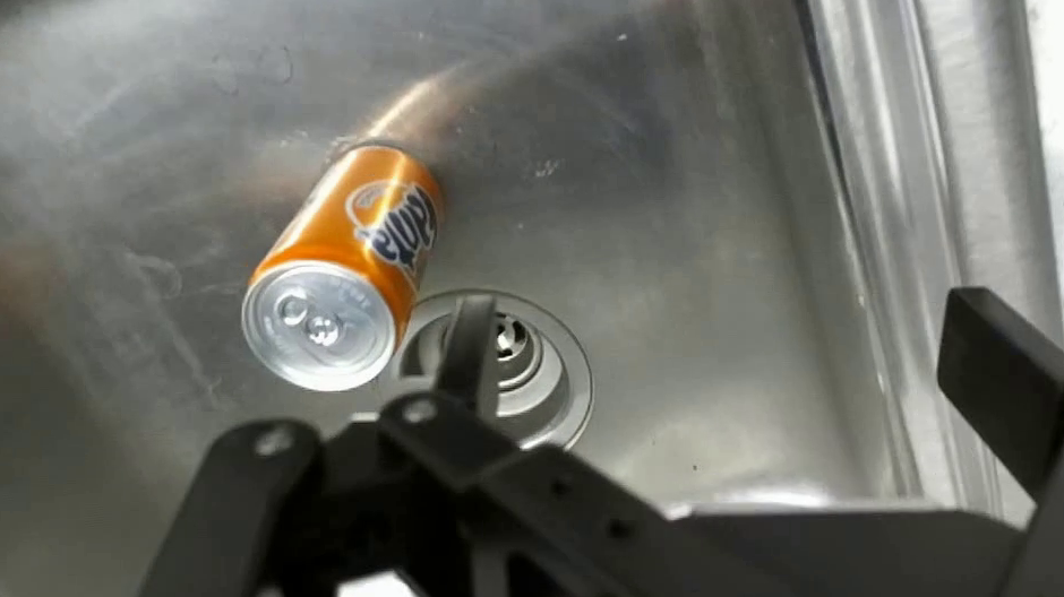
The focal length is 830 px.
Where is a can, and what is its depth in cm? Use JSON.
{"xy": [346, 248], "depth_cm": 28.7}
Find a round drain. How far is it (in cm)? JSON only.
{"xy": [528, 375], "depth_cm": 44.8}
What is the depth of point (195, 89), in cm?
36.1
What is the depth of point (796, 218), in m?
0.366
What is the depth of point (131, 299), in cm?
40.4
